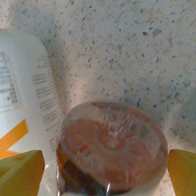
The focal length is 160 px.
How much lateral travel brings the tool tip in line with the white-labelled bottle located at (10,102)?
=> About 0.064 m to the left.
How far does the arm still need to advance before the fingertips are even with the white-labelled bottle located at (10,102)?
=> Looks like 0.027 m.
